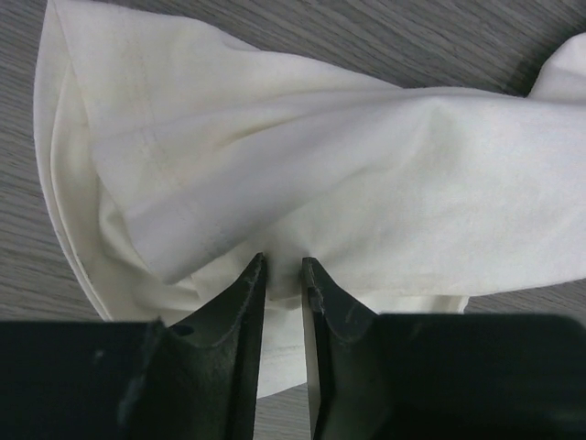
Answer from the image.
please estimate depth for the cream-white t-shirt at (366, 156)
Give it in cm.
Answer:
The cream-white t-shirt at (366, 156) sits about 13.3 cm away.
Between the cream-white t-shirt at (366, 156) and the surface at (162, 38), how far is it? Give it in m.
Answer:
That's roughly 0.087 m.
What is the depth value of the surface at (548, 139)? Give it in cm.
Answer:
13.4 cm.
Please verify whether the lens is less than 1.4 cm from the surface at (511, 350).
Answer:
No
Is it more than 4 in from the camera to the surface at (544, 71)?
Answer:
Yes
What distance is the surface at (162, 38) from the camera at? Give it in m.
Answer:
Maybe 0.131 m.
